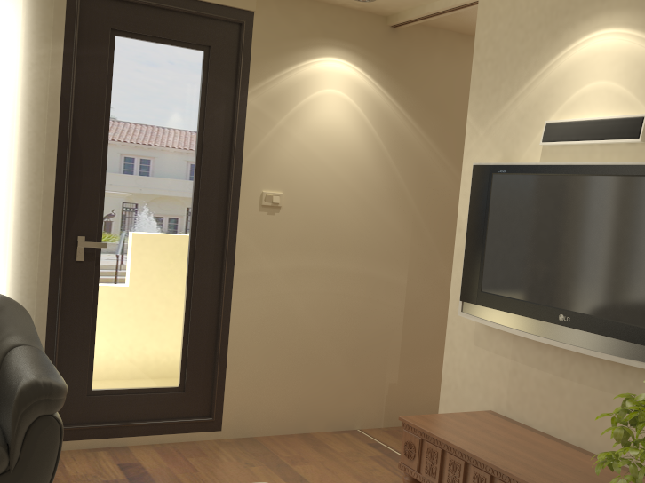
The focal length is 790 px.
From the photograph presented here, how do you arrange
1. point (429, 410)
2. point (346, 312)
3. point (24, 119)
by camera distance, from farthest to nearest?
point (429, 410), point (346, 312), point (24, 119)

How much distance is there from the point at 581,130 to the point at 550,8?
656 millimetres

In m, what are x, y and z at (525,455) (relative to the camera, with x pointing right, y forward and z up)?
(0.81, 3.13, -0.86)

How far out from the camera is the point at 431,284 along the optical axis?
5.20m

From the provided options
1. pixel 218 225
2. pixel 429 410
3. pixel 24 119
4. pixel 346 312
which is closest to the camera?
pixel 24 119

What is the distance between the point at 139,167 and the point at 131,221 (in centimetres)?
30

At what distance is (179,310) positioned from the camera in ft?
14.7

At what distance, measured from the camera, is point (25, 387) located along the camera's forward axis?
3.08 meters

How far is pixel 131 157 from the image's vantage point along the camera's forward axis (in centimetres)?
428

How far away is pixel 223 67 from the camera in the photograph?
444cm

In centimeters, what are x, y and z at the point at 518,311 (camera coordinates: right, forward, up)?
(88, 352, -31)

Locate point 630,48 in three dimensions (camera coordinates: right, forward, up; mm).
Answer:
(1247, 3191, 782)

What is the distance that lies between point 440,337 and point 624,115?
2442mm

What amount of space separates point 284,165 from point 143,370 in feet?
4.67

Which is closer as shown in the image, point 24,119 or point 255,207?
point 24,119

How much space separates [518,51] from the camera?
3.79 meters

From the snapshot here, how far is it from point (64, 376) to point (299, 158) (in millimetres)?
1795

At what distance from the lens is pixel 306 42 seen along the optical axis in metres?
4.64

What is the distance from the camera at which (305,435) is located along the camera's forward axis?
4807 mm

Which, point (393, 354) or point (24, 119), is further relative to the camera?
point (393, 354)

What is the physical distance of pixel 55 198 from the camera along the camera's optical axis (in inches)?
160

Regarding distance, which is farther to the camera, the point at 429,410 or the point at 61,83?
the point at 429,410

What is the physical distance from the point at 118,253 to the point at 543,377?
2.30 metres
